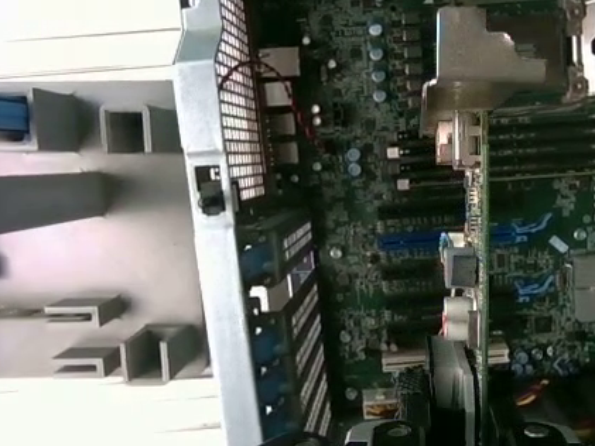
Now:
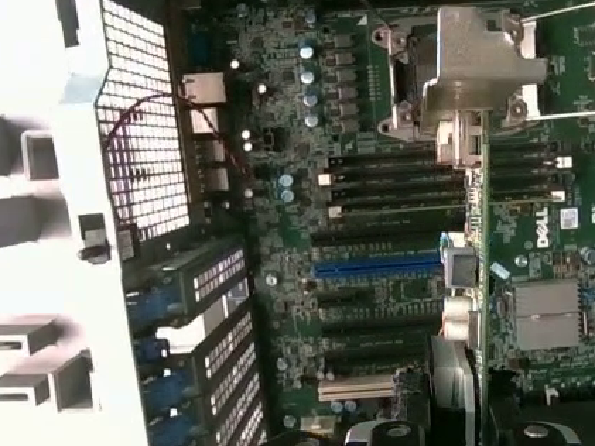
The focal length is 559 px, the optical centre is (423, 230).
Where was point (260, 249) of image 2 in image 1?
[326, 222]
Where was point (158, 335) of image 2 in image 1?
[252, 293]
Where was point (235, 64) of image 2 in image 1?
[306, 40]
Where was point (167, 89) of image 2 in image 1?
[247, 62]
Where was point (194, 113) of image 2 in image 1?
[269, 86]
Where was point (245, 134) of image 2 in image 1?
[315, 109]
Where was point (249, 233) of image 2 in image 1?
[315, 207]
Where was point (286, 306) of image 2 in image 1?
[349, 279]
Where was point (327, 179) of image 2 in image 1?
[395, 153]
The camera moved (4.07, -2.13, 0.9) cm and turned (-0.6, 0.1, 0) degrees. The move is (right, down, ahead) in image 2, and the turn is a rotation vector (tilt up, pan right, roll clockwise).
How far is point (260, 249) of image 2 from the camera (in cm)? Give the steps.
Match in image 1: (326, 222)
Lens distortion: small
Without the rotation = (326, 222) rotated by (0.6, -0.1, 0) degrees = (325, 216)
Shift in x = 325 - 260 = 65 px
Pixels from centre = 325 - 423 = -98 px
Depth = (focal length * move right - pixels from centre * move ahead) / shift = (559 * 4.07 - (-98) * 0.9) / 65 = (2275.13 - (-88.2)) / 65 = 2363.33 / 65 = 36.4 cm
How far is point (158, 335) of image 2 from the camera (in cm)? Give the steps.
Match in image 1: (252, 293)
Lens distortion: small
Without the rotation = (252, 293) rotated by (0.6, -0.1, 0) degrees = (251, 287)
Shift in x = 251 - 158 = 93 px
Pixels from centre = 251 - 423 = -172 px
Depth = (focal length * move right - pixels from centre * move ahead) / shift = (559 * 4.07 - (-172) * 0.9) / 93 = (2275.13 - (-154.8)) / 93 = 2429.93 / 93 = 26.1 cm
